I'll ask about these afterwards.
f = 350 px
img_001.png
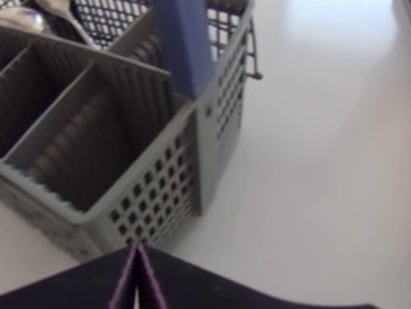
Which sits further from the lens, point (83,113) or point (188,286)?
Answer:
point (83,113)
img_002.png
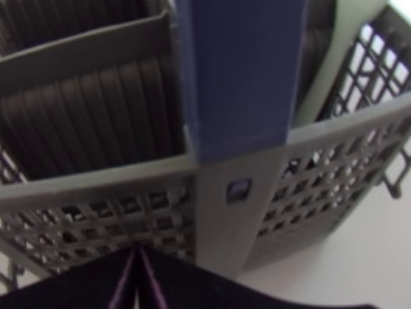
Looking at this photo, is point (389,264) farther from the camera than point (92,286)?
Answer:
yes
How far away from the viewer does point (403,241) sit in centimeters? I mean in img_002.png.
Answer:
17.8 centimetres
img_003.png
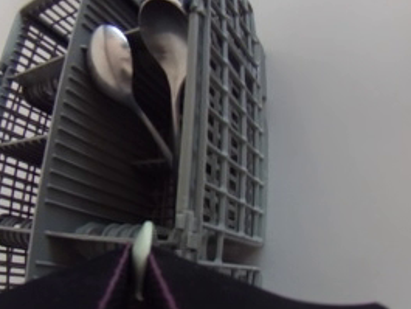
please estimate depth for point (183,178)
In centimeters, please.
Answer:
11.7 centimetres
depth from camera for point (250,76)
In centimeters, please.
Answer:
20.0 centimetres
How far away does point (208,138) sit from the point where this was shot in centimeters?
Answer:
14.0 centimetres
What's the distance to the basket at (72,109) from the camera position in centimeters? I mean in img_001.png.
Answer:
18.4 centimetres
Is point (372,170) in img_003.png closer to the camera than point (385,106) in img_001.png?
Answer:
yes
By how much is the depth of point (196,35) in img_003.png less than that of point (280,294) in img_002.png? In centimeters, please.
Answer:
2.9 centimetres
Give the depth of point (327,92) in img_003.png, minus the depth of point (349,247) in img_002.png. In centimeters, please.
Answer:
5.1 centimetres
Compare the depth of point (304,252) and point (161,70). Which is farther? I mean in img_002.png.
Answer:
point (304,252)
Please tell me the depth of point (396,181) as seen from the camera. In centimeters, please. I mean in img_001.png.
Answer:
25.2 centimetres
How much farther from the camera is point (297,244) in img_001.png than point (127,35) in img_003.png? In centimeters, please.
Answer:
6.2 centimetres
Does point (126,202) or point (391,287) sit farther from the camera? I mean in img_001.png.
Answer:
point (391,287)
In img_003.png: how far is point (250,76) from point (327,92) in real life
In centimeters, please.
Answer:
6.5 centimetres
